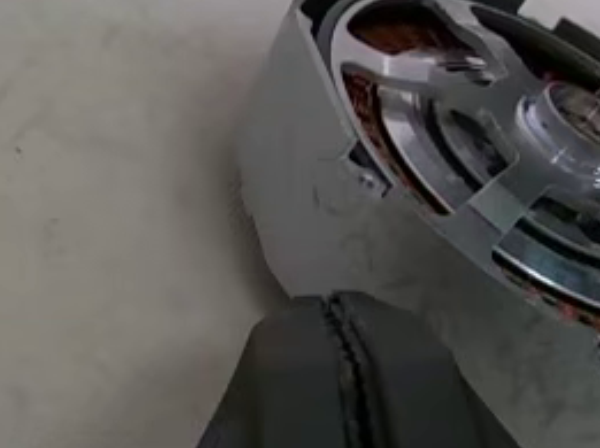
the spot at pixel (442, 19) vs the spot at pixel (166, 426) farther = spot at pixel (442, 19)
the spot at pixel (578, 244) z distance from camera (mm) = 125
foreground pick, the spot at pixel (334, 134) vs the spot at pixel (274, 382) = spot at pixel (274, 382)
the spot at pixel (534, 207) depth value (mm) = 125
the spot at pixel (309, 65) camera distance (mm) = 124
